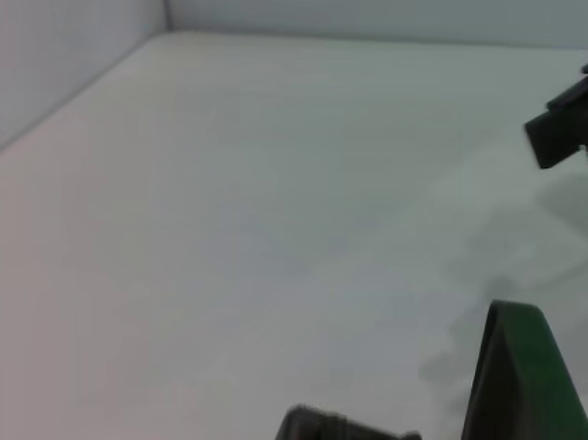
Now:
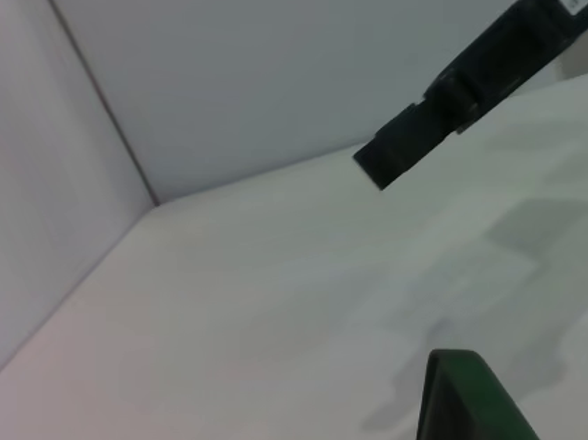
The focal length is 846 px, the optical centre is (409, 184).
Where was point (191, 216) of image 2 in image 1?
[210, 59]
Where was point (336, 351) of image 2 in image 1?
[378, 266]
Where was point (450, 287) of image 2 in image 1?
[502, 239]
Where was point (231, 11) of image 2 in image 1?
out of view
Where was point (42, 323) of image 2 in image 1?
[41, 122]
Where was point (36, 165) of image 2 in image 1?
out of view
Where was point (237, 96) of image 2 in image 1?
out of view
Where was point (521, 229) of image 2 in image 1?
[578, 201]
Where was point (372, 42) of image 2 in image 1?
out of view
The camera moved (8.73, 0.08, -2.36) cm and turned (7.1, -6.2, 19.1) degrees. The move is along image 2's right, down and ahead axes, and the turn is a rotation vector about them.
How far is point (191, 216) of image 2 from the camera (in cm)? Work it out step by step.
Same point in image 1: (210, 59)
Lens distortion: small
Corrected for the turn = (210, 59) rotated by (-7.1, 6.2, -19.1) degrees = (292, 219)
Shift in x = 292 - 191 = 101 px
Pixels from centre = 292 - 409 = -117 px
Depth = (focal length · move right - pixels from centre · move ahead) / shift = (846 · 8.73 - (-117) · (-2.36)) / 101 = (7385.58 - 276.12) / 101 = 7109.46 / 101 = 70.4 cm
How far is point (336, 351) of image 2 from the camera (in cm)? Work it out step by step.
Same point in image 1: (378, 266)
Lens distortion: small
Corrected for the turn = (378, 266) rotated by (-7.1, 6.2, -19.1) degrees = (515, 363)
Shift in x = 515 - 336 = 179 px
Pixels from centre = 515 - 409 = 106 px
Depth = (focal length · move right - pixels from centre · move ahead) / shift = (846 · 8.73 - 106 · (-2.36)) / 179 = (7385.58 - (-250.16)) / 179 = 7635.74 / 179 = 42.7 cm
